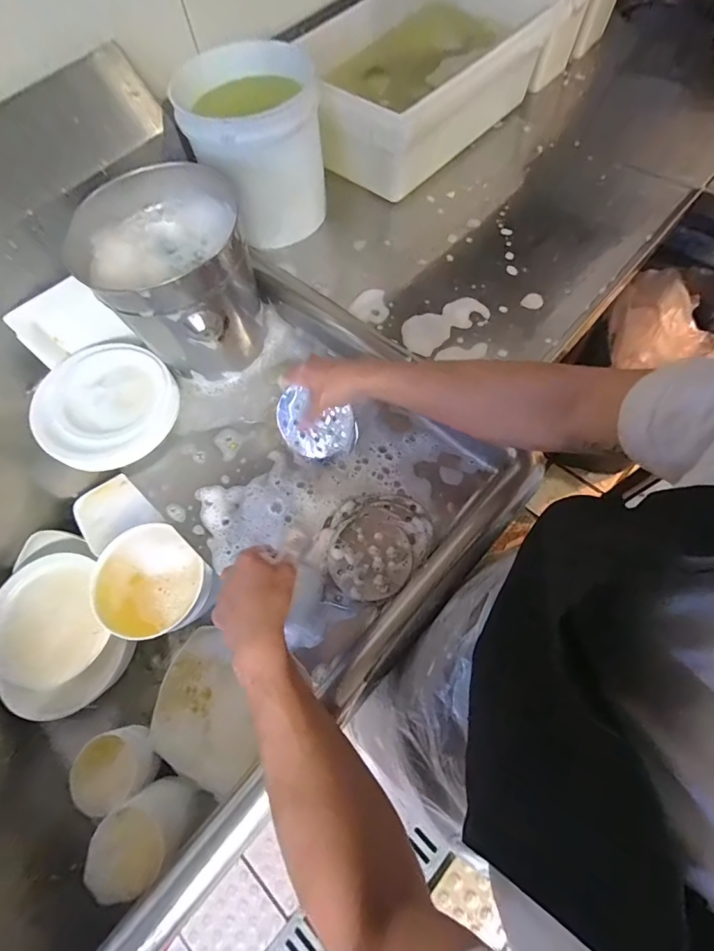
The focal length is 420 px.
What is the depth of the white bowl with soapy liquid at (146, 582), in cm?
71.1
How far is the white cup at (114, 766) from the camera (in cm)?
63.9
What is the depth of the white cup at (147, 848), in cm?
60.3
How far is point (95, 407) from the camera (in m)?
0.580
